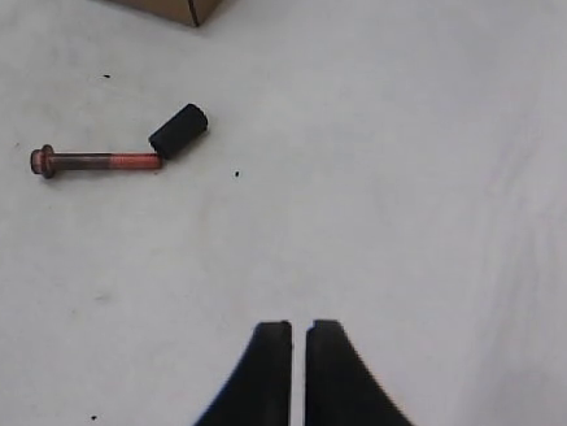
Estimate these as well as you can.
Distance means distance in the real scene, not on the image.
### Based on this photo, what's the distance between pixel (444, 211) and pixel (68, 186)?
21.7 cm

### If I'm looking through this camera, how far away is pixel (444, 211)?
34.9 cm

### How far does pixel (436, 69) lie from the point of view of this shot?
40.0 cm

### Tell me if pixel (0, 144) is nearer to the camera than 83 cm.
yes

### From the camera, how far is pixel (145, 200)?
36.6 cm

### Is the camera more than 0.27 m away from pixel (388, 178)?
yes

